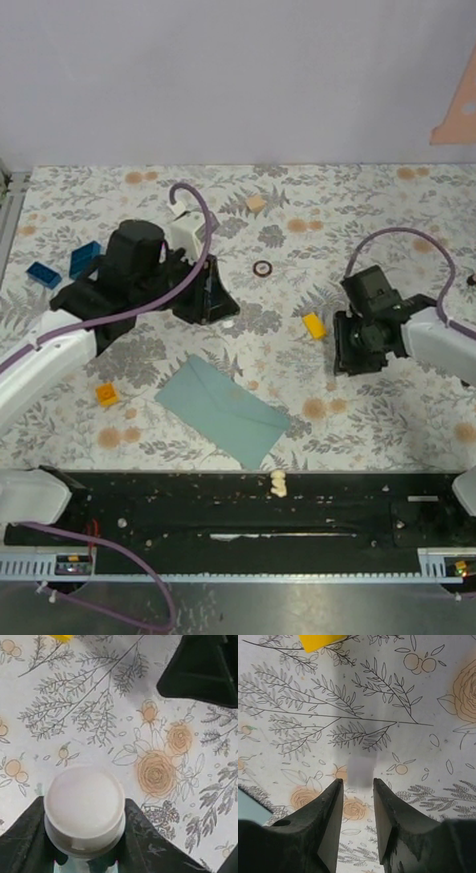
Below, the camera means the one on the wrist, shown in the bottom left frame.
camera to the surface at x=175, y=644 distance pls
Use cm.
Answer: 42cm
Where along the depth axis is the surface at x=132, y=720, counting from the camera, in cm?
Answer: 39cm
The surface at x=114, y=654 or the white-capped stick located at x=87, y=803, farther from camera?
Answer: the surface at x=114, y=654
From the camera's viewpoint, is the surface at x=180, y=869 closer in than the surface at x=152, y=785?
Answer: yep
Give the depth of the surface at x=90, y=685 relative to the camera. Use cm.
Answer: 38cm
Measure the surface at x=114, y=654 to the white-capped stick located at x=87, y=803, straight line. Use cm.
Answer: 31cm
